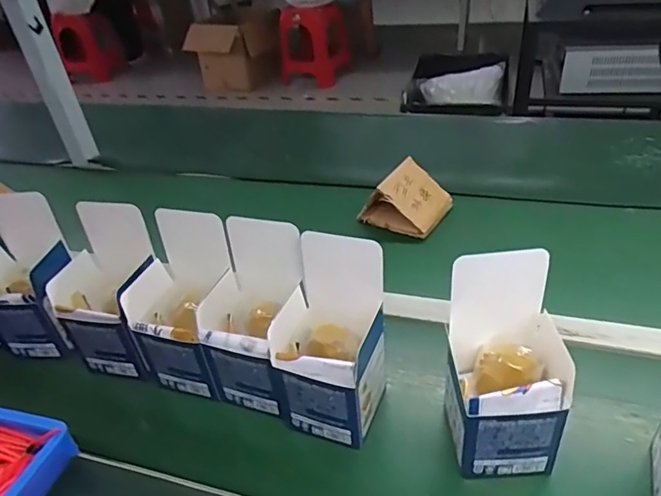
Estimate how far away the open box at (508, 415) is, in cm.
43.7
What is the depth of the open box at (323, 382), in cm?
48.5
